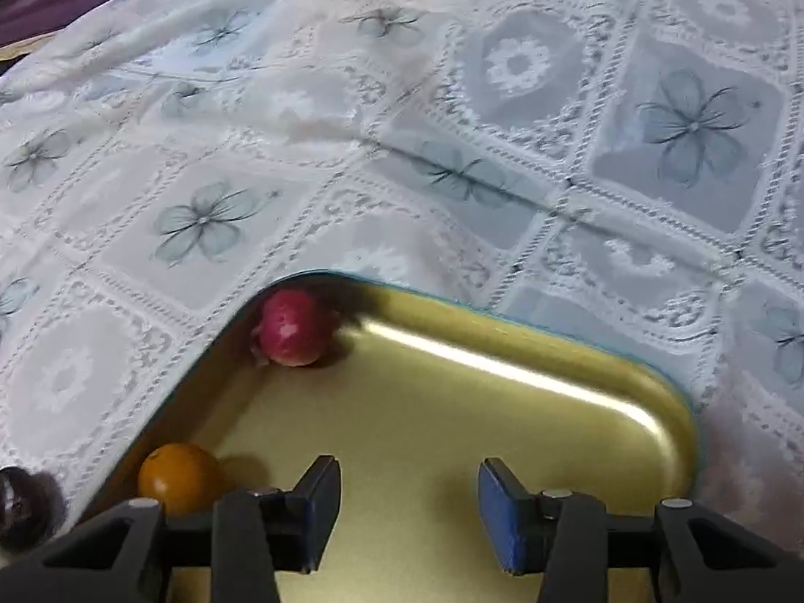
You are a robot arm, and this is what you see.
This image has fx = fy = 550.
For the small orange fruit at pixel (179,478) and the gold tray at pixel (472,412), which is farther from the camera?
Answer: The gold tray.
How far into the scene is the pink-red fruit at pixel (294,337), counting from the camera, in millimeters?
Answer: Approximately 242mm.
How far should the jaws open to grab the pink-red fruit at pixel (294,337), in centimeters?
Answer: Approximately 3cm.
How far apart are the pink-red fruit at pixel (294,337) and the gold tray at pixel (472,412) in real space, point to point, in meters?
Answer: Approximately 0.09m.
